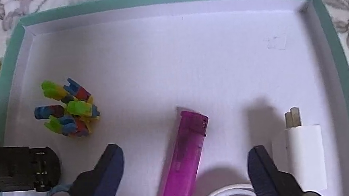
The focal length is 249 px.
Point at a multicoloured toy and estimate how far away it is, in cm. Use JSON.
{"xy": [68, 108], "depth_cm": 15.1}
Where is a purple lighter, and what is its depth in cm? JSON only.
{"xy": [183, 162], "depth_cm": 16.5}
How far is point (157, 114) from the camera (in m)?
0.19
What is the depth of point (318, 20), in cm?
19.9
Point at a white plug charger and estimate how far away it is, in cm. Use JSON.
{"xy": [304, 150], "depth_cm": 13.2}
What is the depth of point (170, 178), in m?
0.16
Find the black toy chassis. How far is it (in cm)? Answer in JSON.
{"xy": [18, 168], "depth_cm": 14.3}
